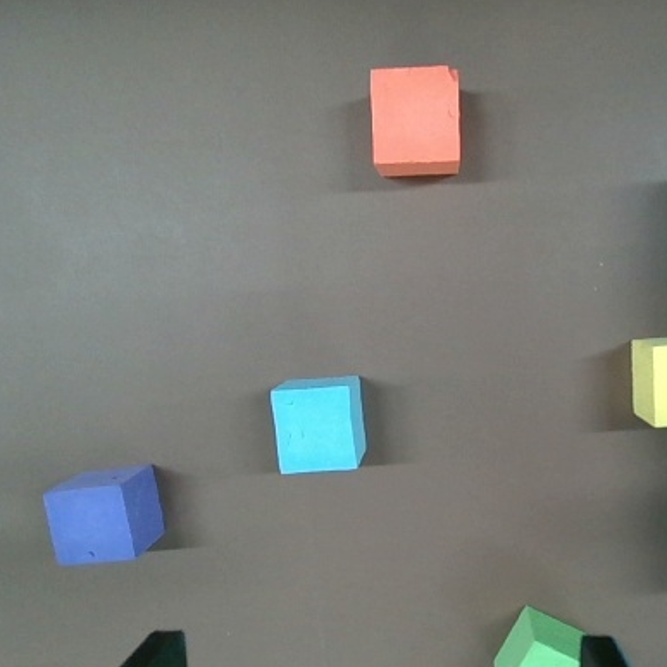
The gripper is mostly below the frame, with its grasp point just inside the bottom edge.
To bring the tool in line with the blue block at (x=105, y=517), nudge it left.
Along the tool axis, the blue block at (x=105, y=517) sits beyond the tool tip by three hundred thirty-nine millimetres.
